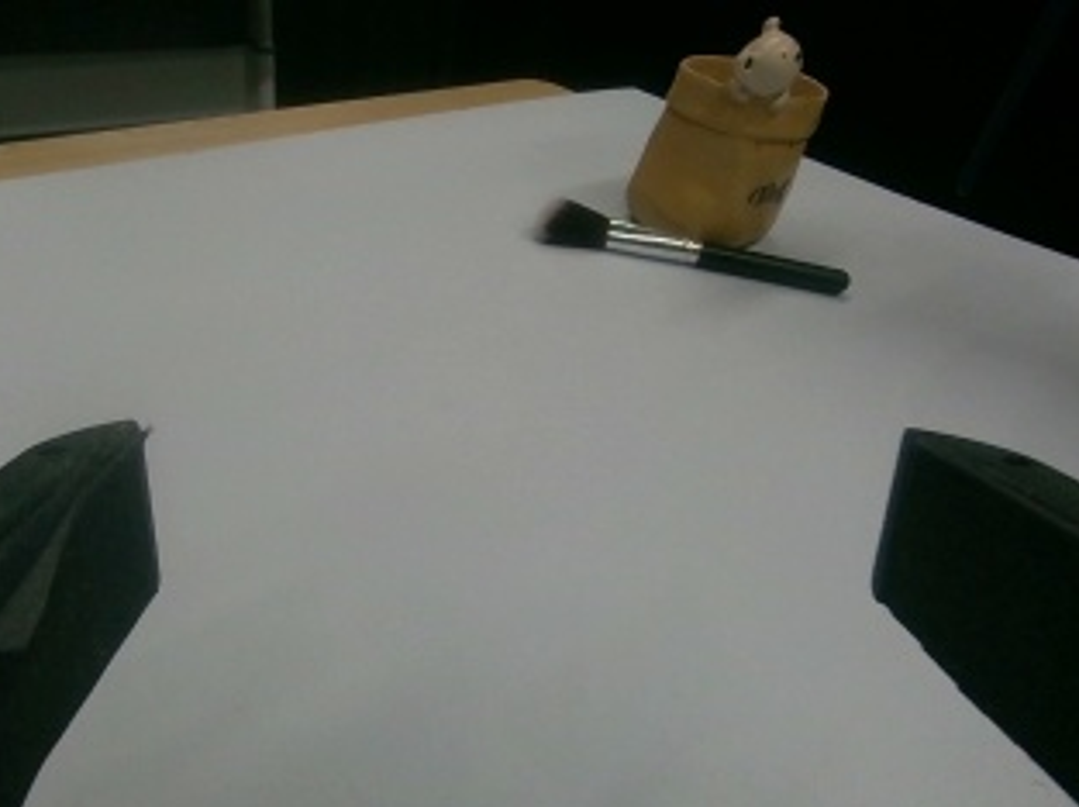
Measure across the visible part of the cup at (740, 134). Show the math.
Actual span ≈ 6.8 cm
Edges: (667, 103), (796, 159)
Span in pixels = √((796 - 667)² + (159 - 103)²) = 141 px
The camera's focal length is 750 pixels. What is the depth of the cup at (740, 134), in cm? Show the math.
Depth = focal length · actual span / span in pixels = 750 · 6.8 / 141 = 36.2 cm
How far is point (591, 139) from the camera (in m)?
0.511
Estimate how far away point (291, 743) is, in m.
0.162
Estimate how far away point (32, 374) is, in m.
0.246
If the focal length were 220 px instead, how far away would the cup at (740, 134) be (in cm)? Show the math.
Depth = focal length · actual span / span in pixels = 220 · 6.8 / 141 = 10.6 cm
